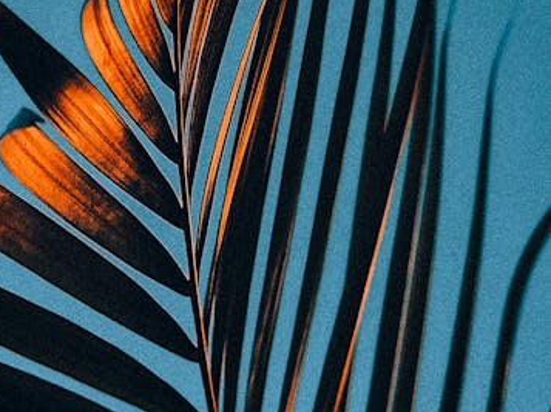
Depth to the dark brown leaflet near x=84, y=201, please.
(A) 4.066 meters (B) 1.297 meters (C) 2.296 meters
(B) 1.297 meters
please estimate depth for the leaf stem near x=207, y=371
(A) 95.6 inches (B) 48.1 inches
(B) 48.1 inches
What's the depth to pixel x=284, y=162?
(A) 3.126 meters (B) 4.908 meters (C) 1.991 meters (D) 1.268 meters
(D) 1.268 meters
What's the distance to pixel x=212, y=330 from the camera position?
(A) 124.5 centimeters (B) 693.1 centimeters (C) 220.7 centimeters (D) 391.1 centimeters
(A) 124.5 centimeters
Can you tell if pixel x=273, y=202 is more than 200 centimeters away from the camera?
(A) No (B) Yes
(A) No
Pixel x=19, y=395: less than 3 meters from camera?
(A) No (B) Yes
(B) Yes
